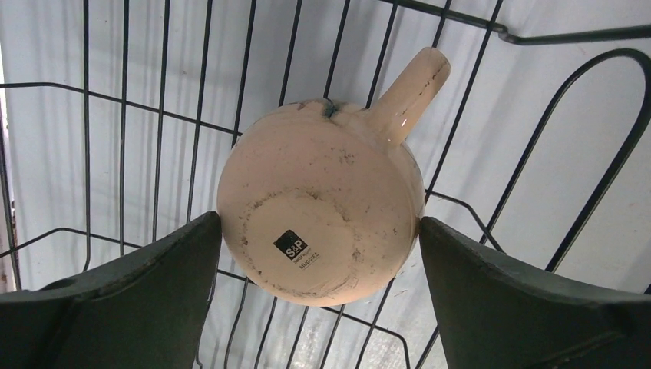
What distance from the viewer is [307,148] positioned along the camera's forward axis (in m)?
0.118

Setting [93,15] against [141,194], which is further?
[141,194]

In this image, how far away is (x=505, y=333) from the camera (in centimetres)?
8.3

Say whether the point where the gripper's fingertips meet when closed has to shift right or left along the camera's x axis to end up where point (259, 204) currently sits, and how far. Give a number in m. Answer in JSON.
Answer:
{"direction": "left", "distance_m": 0.024}

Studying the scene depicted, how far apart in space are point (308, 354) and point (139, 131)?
244 mm

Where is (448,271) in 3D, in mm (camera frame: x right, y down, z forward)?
(44, 31, 119)

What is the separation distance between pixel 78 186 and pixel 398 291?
28.4 cm

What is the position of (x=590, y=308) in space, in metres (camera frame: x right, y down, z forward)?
(0.045, 0.021, 0.056)

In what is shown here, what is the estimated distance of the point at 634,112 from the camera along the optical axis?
0.652ft

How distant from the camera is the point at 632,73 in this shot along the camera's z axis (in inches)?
7.55

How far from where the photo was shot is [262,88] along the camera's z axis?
22.7 cm

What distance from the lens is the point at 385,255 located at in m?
0.127

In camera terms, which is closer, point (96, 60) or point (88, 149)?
point (96, 60)

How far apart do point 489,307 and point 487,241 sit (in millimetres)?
167

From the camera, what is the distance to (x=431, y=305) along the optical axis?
0.883 ft

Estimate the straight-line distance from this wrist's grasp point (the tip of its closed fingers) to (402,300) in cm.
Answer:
15.7

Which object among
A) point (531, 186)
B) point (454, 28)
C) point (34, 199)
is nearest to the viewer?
point (454, 28)

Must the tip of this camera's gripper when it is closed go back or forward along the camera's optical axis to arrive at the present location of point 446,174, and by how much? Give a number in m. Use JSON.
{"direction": "forward", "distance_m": 0.080}

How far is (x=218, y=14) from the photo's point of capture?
0.214 meters

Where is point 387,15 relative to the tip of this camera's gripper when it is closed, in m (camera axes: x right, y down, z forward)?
(0.038, -0.121, 0.051)

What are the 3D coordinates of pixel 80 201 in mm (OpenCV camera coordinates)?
(-215, 13, 284)

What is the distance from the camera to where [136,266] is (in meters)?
0.087

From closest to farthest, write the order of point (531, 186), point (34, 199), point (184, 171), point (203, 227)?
point (203, 227) → point (531, 186) → point (184, 171) → point (34, 199)

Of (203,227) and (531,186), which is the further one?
(531,186)

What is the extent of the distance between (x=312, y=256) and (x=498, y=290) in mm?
67

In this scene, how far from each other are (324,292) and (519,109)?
0.558ft

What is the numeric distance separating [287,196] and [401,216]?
4.3 cm
